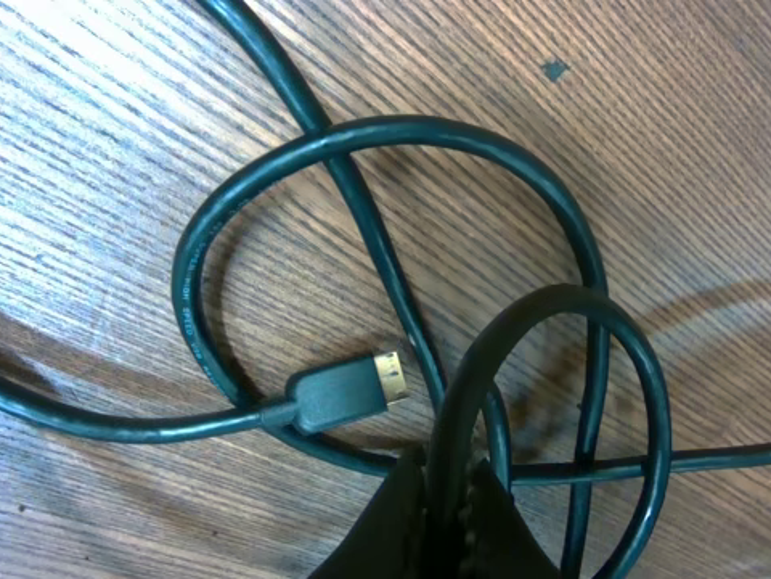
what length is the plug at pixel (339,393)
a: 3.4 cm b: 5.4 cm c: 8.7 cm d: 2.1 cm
a
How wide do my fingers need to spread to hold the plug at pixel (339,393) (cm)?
1.4 cm.
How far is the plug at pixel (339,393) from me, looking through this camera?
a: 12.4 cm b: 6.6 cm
a
